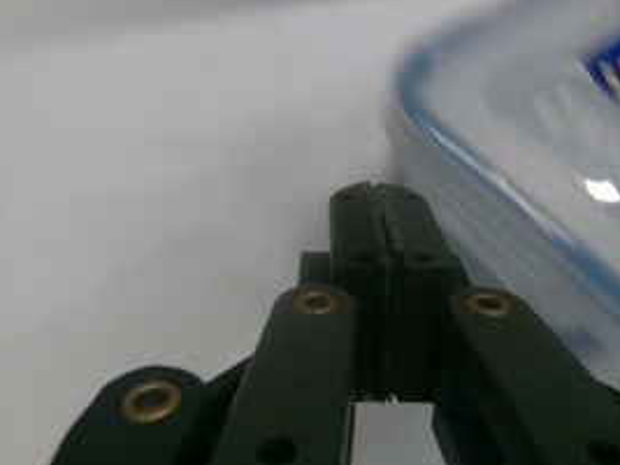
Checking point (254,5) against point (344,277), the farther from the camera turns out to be point (254,5).
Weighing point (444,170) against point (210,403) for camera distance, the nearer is point (210,403).
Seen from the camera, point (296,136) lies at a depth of 17.0 cm.
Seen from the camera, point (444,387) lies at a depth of 8.1 cm.
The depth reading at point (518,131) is 17.9 cm.
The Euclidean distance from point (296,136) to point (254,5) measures 6.8 cm.
